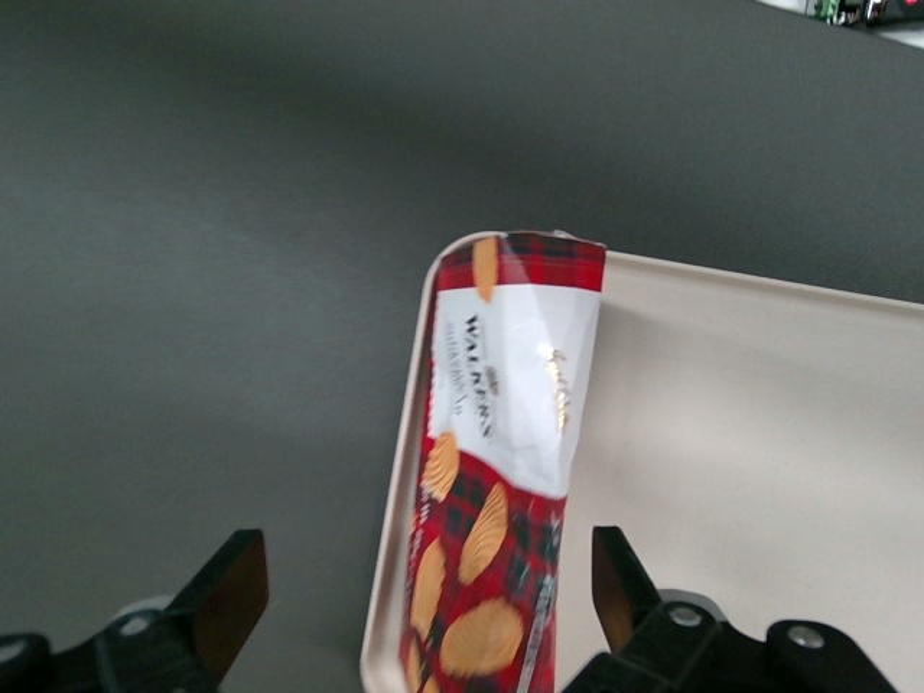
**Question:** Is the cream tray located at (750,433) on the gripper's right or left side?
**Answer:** Right

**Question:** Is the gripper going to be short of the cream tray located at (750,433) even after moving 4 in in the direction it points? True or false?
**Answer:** True

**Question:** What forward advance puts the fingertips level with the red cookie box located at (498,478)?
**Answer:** ~2.1 in

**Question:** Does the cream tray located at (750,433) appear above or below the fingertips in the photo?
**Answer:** Above

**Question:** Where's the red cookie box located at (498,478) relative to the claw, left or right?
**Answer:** Right

